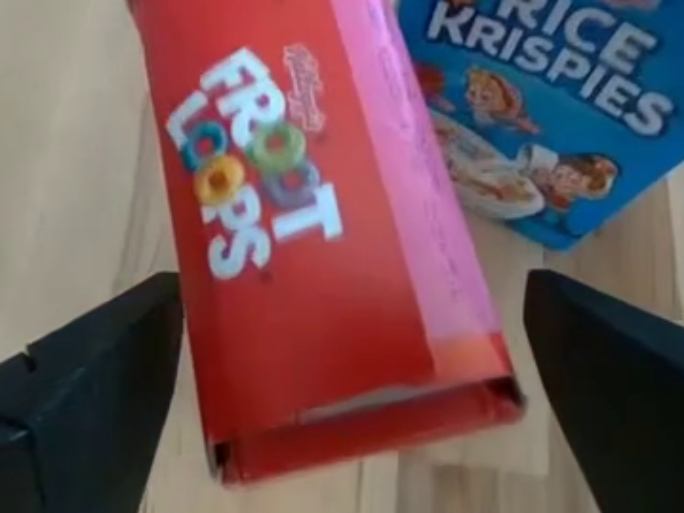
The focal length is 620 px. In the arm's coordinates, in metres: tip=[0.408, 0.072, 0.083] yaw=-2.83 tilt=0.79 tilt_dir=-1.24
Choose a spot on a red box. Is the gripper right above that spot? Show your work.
Red box: at (353, 367)
Where the gripper would land: (363, 295)
Gap right in the image ≈ -0.004 m
Gap up in the image ≈ -0.019 m
Image right, in the arm's axes = (cos(yaw), sin(yaw)) = (cos(-2.83), sin(-2.83)) = (-0.952, -0.307)
Image up, in the arm's axes = (-sin(yaw), cos(yaw)) = (0.307, -0.952)
Move = gap right × image right + gap up × image up = -0.004 × (-0.952, -0.307) + (-0.019) × (0.307, -0.952) = (-0.002, 0.019) m
Goal = tip + move = (0.408, 0.072) + (-0.002, 0.019) = (0.406, 0.091) m
Distance to move = √((-0.002)² + 0.019²) = 0.019 m
Lined up (within 0.02 m)? 0.019 < 0.02, so yes
